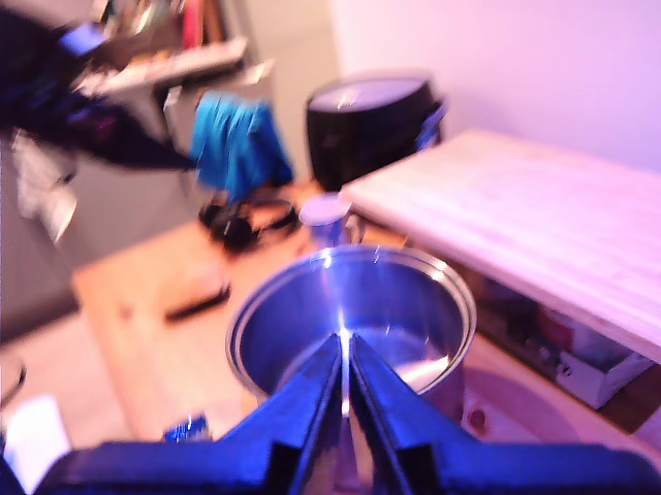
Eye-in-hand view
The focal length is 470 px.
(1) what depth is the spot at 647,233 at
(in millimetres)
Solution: around 460 millimeters
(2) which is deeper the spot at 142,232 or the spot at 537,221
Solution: the spot at 142,232
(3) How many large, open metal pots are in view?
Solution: One
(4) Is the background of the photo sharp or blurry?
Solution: Blurry
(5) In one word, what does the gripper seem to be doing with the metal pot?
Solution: Grasping
